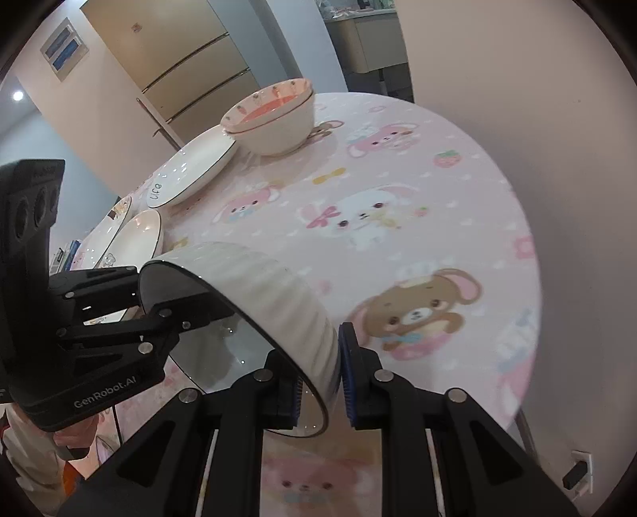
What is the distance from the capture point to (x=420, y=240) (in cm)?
16.9

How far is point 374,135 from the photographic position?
0.251m

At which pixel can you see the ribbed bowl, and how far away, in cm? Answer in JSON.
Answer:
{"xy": [279, 294], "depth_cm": 8.3}

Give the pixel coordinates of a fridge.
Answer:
[191, 68]

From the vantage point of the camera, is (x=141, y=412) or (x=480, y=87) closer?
(x=141, y=412)

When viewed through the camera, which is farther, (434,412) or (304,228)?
(304,228)

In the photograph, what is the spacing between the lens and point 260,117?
21.3 cm

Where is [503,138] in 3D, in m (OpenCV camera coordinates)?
(0.292, -0.200, 0.261)

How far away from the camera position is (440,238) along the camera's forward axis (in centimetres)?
16.4

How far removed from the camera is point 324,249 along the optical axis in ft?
0.633

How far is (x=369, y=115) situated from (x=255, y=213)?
20.2cm

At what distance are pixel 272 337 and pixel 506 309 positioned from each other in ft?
0.481

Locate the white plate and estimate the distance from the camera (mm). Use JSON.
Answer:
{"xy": [191, 171], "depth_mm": 374}

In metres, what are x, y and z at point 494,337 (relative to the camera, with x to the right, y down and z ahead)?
(0.110, 0.045, 0.118)

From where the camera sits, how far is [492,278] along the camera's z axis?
13.6cm

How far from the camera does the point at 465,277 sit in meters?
0.144

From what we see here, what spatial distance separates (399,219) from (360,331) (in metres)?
0.093

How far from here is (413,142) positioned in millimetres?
225

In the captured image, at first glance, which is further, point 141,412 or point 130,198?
point 130,198

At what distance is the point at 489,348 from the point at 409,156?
0.189 metres
